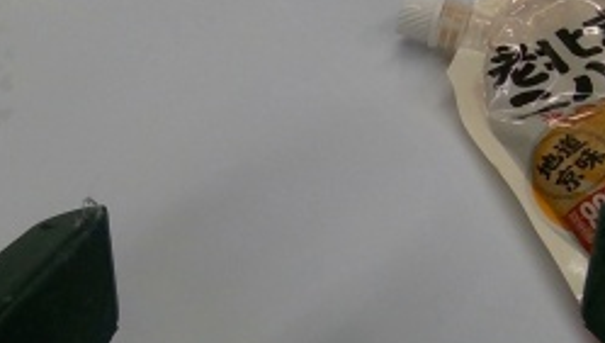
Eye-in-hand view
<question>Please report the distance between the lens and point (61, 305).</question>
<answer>around 74 mm</answer>
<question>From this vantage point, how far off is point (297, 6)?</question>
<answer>around 253 mm</answer>
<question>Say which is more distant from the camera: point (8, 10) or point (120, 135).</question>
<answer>point (8, 10)</answer>
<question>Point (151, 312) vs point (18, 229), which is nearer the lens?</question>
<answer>point (151, 312)</answer>
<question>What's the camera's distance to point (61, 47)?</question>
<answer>around 253 mm</answer>
